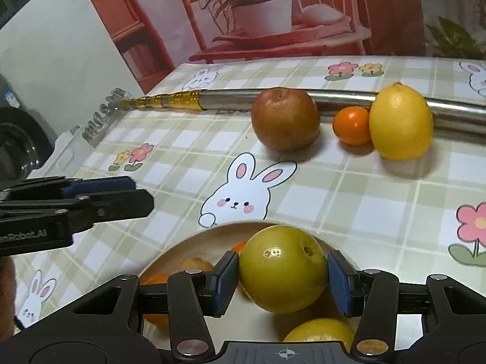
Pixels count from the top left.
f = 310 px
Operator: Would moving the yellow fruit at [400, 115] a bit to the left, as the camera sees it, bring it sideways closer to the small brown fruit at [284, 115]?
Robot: yes
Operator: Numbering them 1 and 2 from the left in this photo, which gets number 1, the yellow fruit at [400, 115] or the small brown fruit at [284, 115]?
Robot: the small brown fruit
